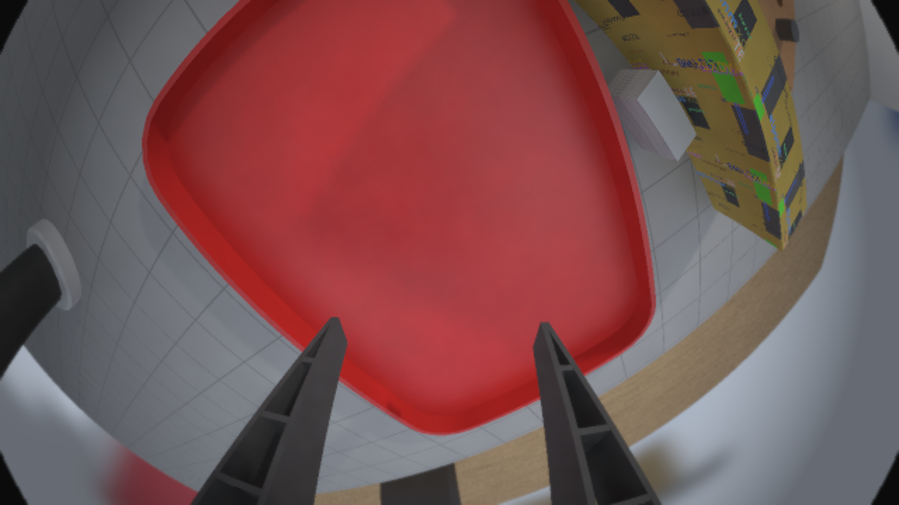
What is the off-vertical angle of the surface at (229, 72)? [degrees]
90 deg
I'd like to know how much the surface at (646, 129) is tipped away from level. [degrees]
90 deg
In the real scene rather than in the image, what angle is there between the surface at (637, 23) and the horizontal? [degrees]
90 deg
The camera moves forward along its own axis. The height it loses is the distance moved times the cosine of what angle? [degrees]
30 deg
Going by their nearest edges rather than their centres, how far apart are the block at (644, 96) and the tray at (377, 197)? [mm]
7 mm
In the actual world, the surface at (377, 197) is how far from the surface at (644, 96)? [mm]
131 mm
